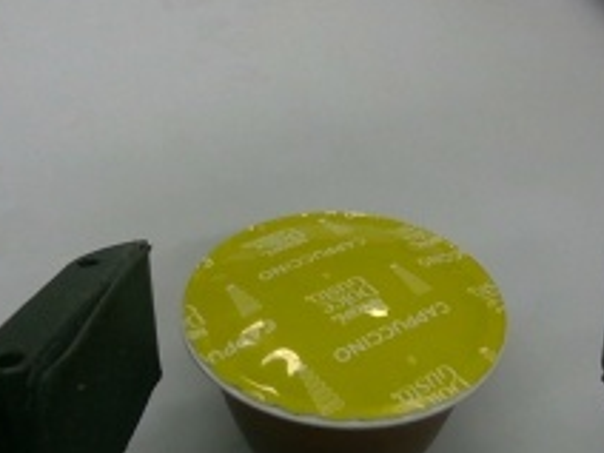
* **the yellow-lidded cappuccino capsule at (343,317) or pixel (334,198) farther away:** pixel (334,198)
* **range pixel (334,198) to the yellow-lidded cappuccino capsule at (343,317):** 6.2 cm
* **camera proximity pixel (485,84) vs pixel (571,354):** pixel (571,354)
